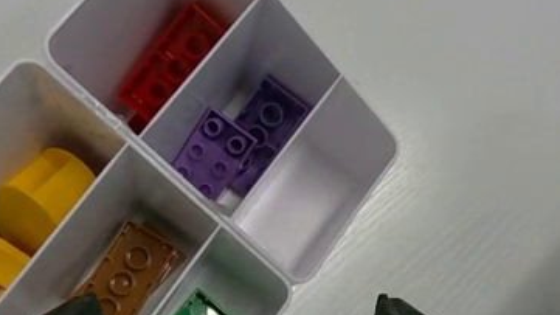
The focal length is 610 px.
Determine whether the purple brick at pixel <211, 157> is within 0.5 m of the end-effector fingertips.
Yes
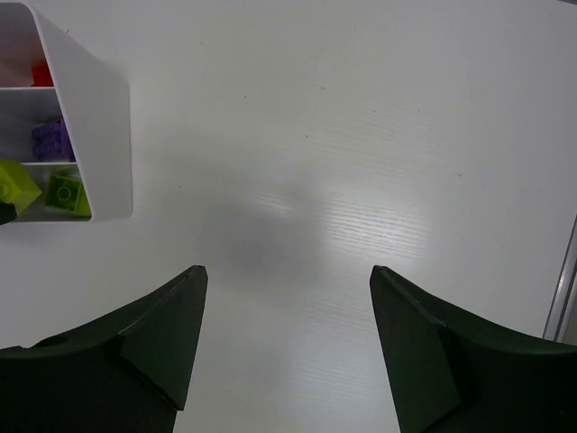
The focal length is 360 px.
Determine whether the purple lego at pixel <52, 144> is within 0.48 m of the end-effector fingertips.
Yes
